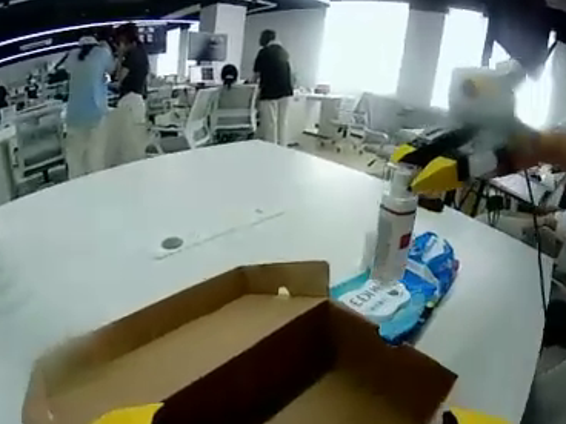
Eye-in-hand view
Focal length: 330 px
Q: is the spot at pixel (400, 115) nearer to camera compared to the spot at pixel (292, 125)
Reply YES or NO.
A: YES
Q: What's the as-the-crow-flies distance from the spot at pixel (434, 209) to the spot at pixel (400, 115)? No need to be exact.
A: approx. 2.9 m
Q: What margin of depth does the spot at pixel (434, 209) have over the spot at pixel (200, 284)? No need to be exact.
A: approx. 0.4 m
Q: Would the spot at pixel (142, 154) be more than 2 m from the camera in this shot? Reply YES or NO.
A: YES
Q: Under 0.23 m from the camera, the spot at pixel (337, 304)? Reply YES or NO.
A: NO
